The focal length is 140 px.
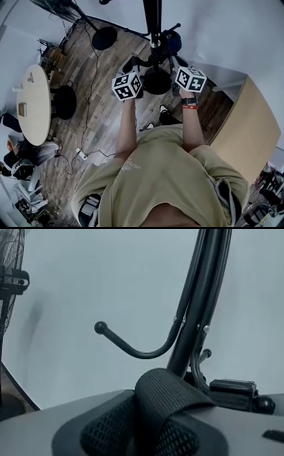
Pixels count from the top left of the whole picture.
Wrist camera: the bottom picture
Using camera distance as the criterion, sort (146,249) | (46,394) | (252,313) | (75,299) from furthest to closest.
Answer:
(46,394) → (75,299) → (146,249) → (252,313)

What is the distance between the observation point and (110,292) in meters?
0.724

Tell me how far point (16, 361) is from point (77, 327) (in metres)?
0.929

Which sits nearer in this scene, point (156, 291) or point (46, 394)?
point (156, 291)

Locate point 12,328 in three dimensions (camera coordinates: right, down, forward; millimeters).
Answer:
(-1303, -100, 1128)

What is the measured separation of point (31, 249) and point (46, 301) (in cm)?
70.2

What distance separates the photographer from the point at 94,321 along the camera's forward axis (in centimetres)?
77.2

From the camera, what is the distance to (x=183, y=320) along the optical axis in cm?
20.4

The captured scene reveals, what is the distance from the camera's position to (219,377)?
593mm

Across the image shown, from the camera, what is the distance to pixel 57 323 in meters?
0.879

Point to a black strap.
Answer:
(163, 398)

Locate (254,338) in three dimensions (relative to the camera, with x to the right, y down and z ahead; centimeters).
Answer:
(47.8, -0.2, 53.3)

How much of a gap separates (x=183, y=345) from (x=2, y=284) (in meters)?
0.989

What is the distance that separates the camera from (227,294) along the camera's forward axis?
1.801 ft

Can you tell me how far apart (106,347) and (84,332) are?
177 millimetres

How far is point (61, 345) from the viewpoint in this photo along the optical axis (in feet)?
2.885

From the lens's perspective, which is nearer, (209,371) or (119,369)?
(209,371)

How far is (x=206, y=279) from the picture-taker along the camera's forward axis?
0.183 metres
